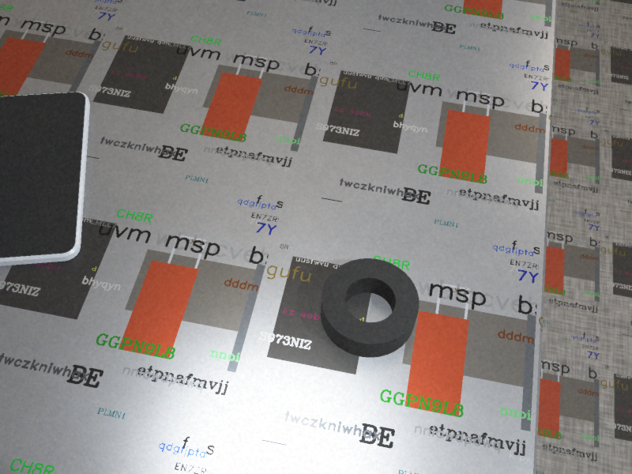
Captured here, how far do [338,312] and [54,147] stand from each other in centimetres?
24.5

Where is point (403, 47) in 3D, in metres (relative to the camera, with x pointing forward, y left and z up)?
(0.649, -0.072, 0.156)

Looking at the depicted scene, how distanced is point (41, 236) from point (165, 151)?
0.362 ft

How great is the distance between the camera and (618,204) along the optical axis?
1569 millimetres

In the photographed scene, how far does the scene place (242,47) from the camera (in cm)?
64.4

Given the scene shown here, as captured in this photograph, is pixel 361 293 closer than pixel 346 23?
Yes

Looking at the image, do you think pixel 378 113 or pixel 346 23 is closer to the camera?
pixel 378 113

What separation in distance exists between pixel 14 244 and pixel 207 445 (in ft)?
0.626

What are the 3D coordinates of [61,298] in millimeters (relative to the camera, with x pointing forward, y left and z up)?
(511, 165, -40)

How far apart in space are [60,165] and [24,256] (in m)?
0.077

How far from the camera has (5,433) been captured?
18.14 inches

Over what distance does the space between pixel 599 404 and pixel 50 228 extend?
3.530 ft

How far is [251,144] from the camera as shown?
587mm

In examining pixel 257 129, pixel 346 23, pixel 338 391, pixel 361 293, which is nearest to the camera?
pixel 338 391

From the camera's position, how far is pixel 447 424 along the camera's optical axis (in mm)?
471

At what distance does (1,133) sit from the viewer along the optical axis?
577 millimetres

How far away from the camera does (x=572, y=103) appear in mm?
1718

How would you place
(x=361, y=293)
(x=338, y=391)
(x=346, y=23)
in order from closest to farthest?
(x=338, y=391)
(x=361, y=293)
(x=346, y=23)

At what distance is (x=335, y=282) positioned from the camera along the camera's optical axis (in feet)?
1.644

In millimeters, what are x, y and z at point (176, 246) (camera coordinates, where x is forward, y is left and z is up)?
(536, 95, -7)

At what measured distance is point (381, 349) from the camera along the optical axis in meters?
0.486

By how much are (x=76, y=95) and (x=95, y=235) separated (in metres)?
0.126

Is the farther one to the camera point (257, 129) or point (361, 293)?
point (257, 129)
